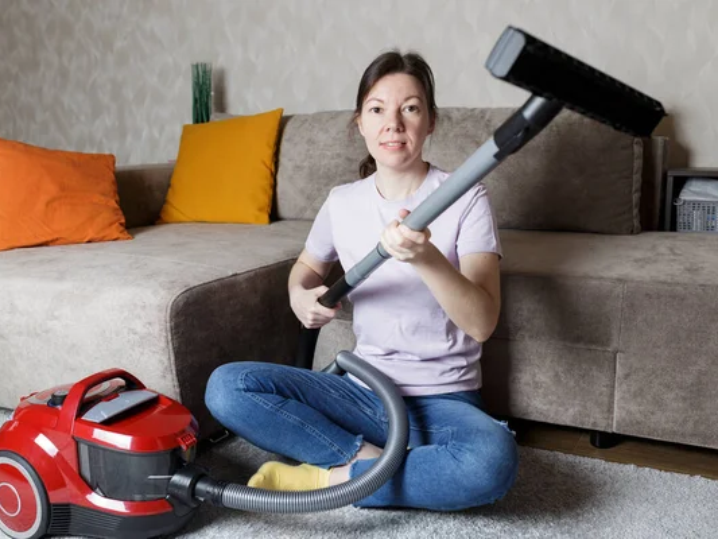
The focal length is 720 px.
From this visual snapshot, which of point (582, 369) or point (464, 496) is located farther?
point (582, 369)

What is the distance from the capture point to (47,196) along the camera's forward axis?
2.16 meters

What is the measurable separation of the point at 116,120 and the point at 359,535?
3106 mm

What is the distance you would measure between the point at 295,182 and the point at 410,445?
141 cm

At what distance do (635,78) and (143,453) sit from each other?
2145mm

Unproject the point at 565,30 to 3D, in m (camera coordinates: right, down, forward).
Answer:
(0.75, -0.88, 2.63)

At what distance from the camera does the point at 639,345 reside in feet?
5.17

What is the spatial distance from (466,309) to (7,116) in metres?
3.87

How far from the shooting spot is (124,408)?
1.23 meters

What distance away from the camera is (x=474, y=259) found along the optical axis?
1.34m

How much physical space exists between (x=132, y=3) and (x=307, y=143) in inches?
65.2

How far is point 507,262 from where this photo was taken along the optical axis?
70.4 inches

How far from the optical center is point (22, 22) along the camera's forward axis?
159 inches

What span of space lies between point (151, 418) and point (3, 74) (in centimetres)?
368

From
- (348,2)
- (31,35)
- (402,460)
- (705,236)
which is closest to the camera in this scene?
(402,460)

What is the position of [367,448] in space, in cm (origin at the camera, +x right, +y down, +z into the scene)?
(2, 34, 136)

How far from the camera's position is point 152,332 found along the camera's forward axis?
5.02 feet

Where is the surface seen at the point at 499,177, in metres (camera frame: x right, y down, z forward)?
(0.44, -0.29, 2.26)

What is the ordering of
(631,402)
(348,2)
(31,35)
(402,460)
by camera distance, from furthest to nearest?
1. (31,35)
2. (348,2)
3. (631,402)
4. (402,460)

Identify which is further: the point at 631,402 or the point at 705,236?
the point at 705,236

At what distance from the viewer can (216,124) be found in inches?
107

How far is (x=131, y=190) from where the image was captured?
8.45ft

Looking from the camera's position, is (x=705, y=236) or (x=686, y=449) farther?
(x=705, y=236)
